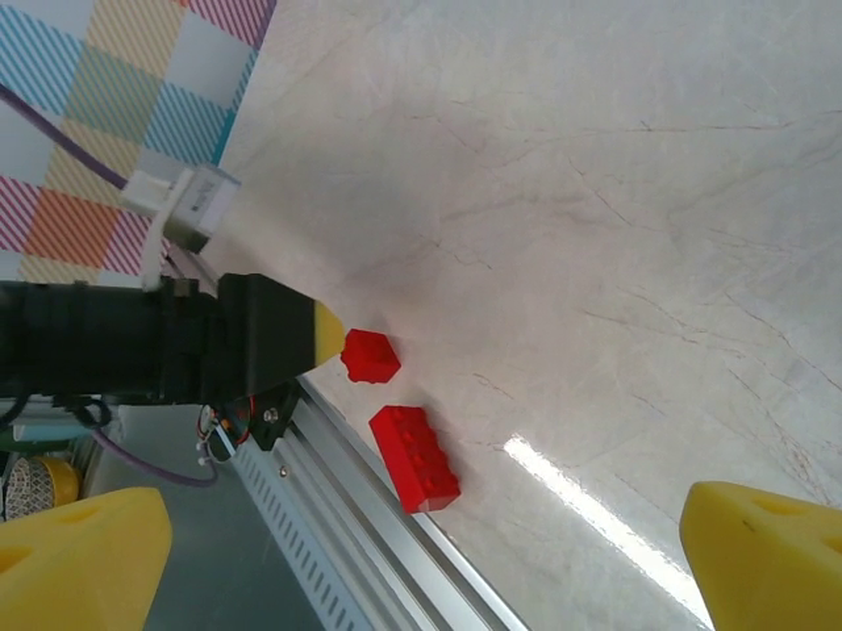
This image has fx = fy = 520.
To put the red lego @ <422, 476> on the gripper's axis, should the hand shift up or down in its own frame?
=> The gripper should go down.
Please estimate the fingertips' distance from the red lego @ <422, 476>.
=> The red lego @ <422, 476> is 0.211 meters away.
